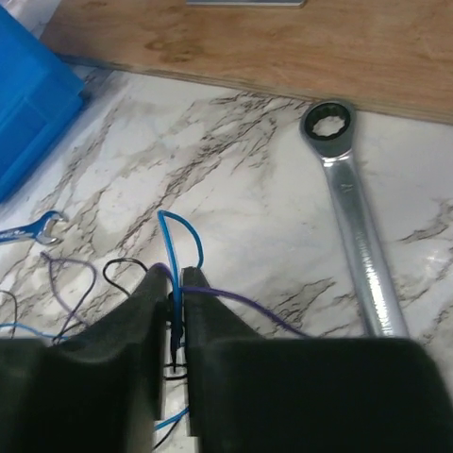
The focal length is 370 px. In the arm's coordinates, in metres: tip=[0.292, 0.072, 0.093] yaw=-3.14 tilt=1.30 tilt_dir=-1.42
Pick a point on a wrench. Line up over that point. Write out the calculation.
Wrench: at (372, 280)
Spot straight below the gripper: (243, 308)
Offset right in the image ≈ 0.070 m
Offset up in the image ≈ 0.008 m
Image right, in the arm's axes = (cos(yaw), sin(yaw)) = (cos(-3.14), sin(-3.14)) = (-1.000, -0.002)
Image up, in the arm's axes = (-sin(yaw), cos(yaw)) = (0.002, -1.000)
Move = offset right × image right + offset up × image up = 0.070 × (-1.000, -0.002) + 0.008 × (0.002, -1.000) = (-0.070, -0.008) m
New position = tip + move = (0.292, 0.072) + (-0.070, -0.008) = (0.222, 0.064) m
Length of the move = √((-0.070)² + (-0.008)²) = 0.070 m
Lined up before the move (within 0.02 m)? 0.070 ≥ 0.02, so no
